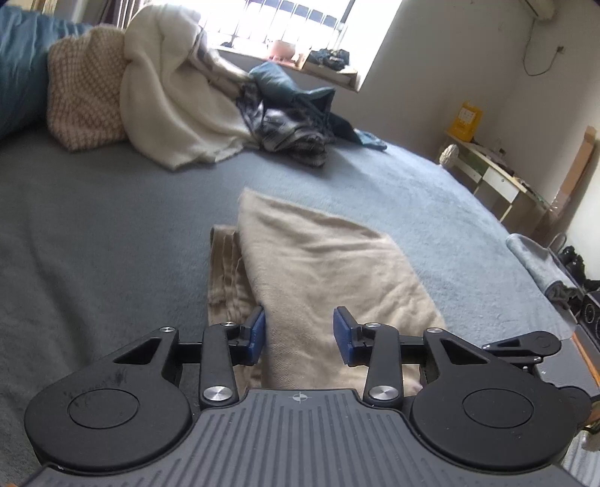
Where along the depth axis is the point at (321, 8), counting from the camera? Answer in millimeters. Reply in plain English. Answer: The range from the camera to the point at (321, 8) is 1703 millimeters.
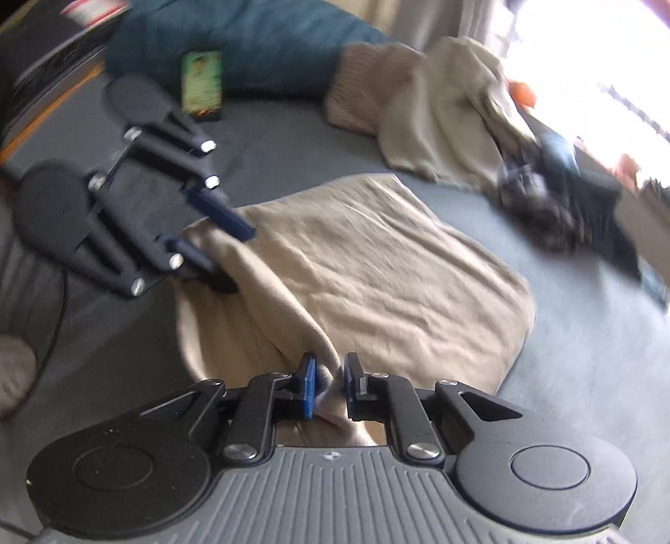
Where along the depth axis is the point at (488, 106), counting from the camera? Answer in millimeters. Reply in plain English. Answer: The range from the camera to the point at (488, 106) is 506 millimeters.
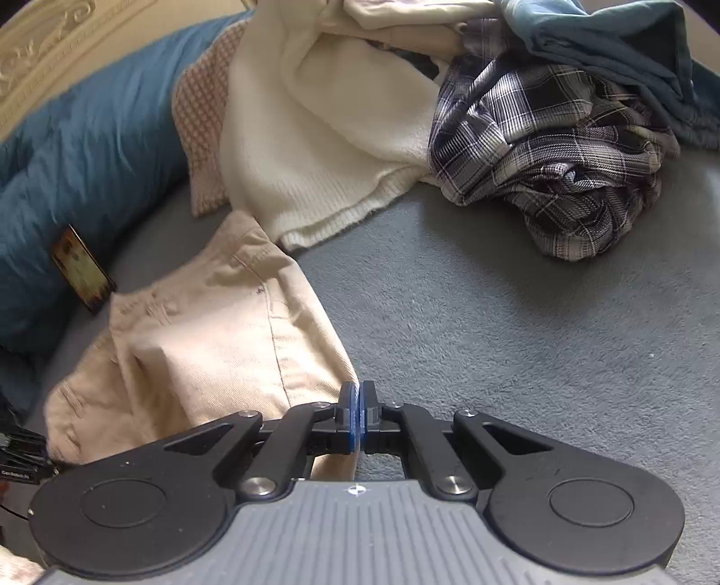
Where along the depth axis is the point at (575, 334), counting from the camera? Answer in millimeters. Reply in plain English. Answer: The range from the camera to the point at (575, 334) is 162 millimeters.
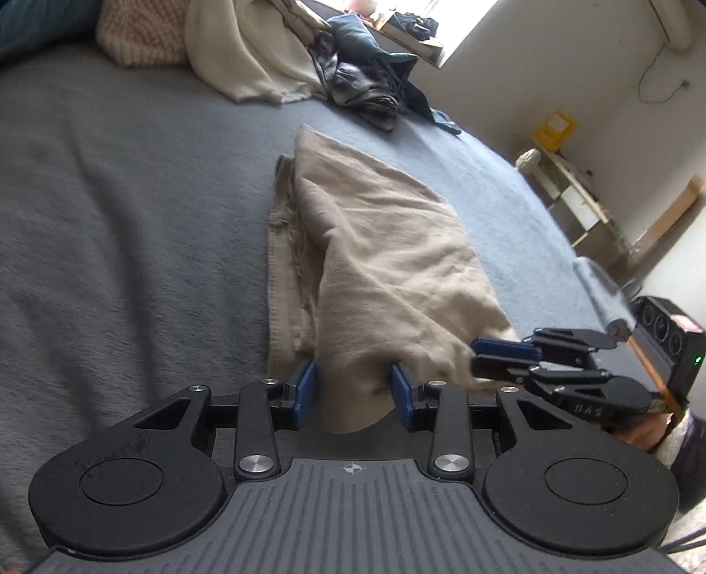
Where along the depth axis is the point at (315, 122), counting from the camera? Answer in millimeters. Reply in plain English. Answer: The range from the camera to the point at (315, 122) is 416 millimeters.
